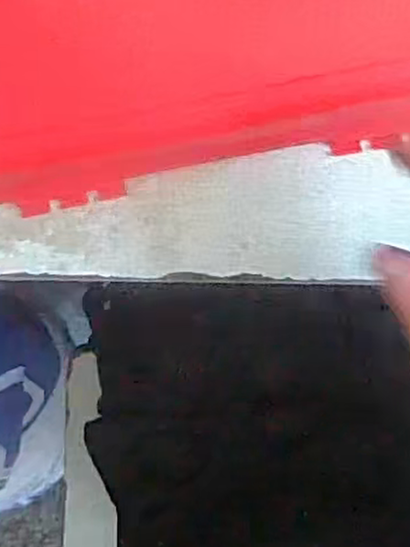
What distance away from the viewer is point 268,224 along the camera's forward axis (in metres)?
0.43

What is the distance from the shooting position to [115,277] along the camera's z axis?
1.460 feet

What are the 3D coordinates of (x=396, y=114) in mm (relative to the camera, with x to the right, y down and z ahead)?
(107, -89, 374)

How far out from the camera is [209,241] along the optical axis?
438mm

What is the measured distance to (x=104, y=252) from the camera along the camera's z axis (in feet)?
1.46

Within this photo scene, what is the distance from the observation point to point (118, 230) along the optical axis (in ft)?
1.46

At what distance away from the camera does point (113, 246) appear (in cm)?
44.4

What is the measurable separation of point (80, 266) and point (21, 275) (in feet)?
0.13

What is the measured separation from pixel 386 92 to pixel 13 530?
1093mm

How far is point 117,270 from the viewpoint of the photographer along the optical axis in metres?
0.44

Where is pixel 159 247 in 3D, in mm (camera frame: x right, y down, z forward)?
(-28, -17, 442)

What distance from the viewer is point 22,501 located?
98.4 centimetres

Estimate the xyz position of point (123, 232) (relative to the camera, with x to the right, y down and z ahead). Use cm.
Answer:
(-5.2, -2.7, 44.3)

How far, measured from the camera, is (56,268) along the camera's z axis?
17.75 inches
